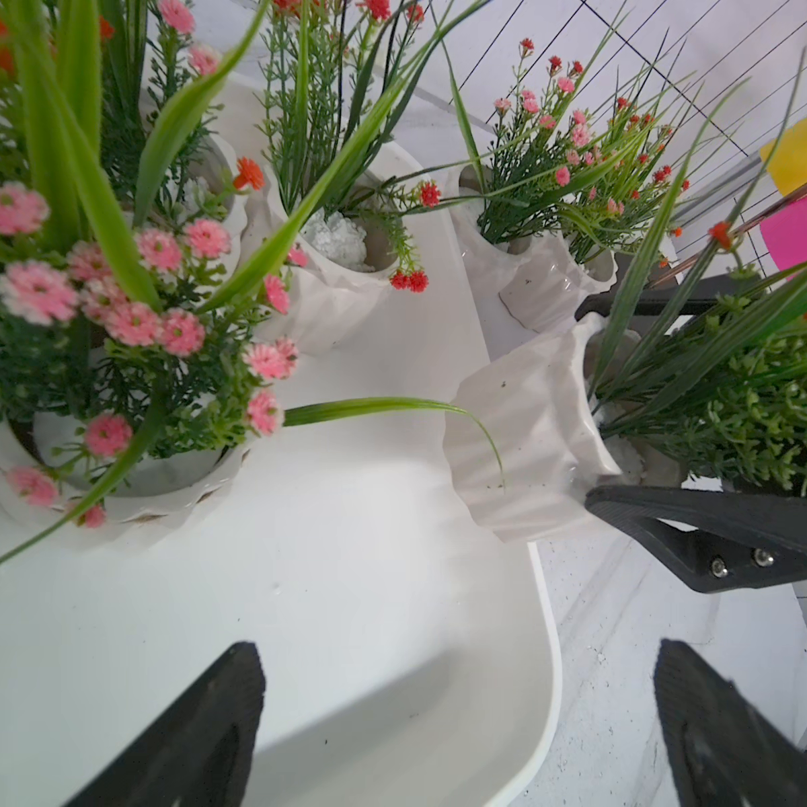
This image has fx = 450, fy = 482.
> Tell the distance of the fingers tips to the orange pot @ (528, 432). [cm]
10.4 cm
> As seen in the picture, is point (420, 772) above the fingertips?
no
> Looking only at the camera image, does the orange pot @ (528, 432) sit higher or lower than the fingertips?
higher
